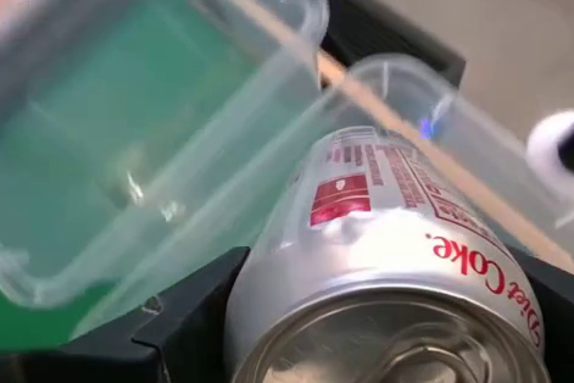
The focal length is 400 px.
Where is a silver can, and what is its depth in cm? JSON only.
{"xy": [391, 287], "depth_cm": 6.5}
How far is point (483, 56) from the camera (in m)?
1.280
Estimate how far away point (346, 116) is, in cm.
23.4
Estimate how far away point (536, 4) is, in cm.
130.8
